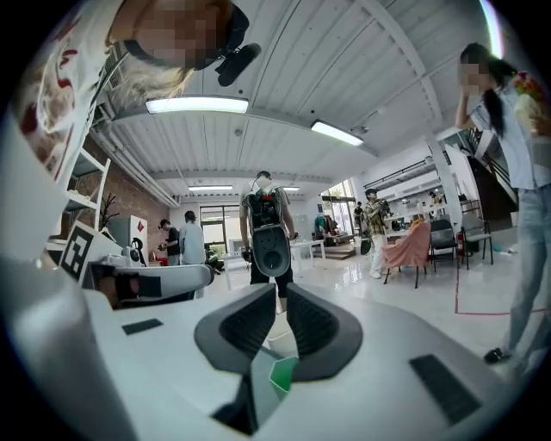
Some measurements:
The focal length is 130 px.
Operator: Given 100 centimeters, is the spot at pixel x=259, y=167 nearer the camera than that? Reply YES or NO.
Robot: NO
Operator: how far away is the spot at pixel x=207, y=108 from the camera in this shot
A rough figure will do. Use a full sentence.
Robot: The spot at pixel x=207, y=108 has a depth from the camera of 115 centimeters.
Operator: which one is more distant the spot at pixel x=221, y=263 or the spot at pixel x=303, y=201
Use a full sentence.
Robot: As for the spot at pixel x=221, y=263 and the spot at pixel x=303, y=201, the farther away is the spot at pixel x=303, y=201.
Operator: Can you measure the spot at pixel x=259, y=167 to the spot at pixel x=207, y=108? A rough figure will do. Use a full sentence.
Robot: Taking depth into account, the spot at pixel x=259, y=167 and the spot at pixel x=207, y=108 are 232 centimeters apart.
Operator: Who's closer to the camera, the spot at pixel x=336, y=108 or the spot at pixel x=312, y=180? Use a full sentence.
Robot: Measured from the camera, the closer of the spot at pixel x=336, y=108 and the spot at pixel x=312, y=180 is the spot at pixel x=336, y=108.
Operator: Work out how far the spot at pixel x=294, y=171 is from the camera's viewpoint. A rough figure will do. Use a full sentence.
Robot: The camera sees the spot at pixel x=294, y=171 at a depth of 395 centimeters.
